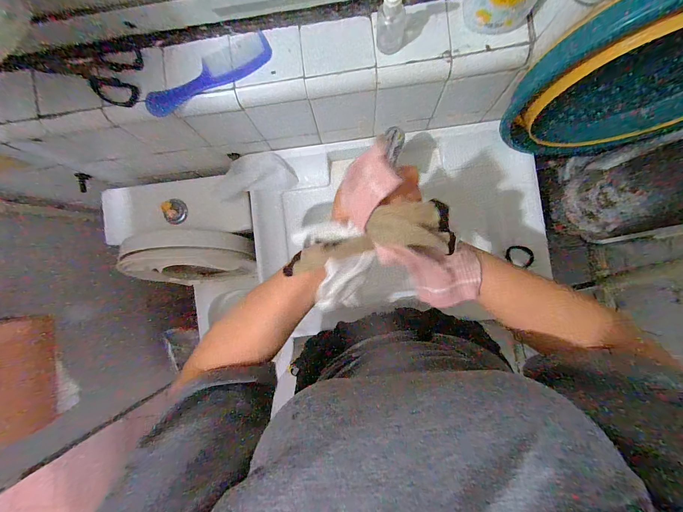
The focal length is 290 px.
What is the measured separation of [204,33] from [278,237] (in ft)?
1.195

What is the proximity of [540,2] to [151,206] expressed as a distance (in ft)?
2.556

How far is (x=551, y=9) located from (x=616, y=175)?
33.6cm

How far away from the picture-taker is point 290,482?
17.4cm

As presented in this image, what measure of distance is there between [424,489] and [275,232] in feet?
1.790

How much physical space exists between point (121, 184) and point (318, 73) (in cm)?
49.9

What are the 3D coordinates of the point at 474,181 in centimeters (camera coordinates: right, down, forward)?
(28.2, -15.8, 61.5)

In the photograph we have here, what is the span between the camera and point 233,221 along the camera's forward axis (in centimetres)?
67.2

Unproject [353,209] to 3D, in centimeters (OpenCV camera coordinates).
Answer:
(1.2, -4.6, 28.3)

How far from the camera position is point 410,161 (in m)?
0.624

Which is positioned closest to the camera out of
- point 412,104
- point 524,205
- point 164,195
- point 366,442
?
point 366,442

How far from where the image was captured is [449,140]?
600mm

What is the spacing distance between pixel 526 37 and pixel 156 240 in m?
0.790

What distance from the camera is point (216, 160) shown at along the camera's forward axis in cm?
60.9

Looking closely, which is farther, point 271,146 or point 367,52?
point 271,146

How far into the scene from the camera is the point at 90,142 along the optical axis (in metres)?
0.539

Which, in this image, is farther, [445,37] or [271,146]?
[271,146]

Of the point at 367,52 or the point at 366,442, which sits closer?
the point at 366,442

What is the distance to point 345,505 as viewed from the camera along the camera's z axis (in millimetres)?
161

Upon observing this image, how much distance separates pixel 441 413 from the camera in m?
0.203

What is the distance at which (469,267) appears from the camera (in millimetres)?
317

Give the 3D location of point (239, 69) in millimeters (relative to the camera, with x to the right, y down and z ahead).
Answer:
(-156, -284, 442)

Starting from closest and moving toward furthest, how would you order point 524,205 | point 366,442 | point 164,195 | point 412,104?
point 366,442 → point 412,104 → point 524,205 → point 164,195
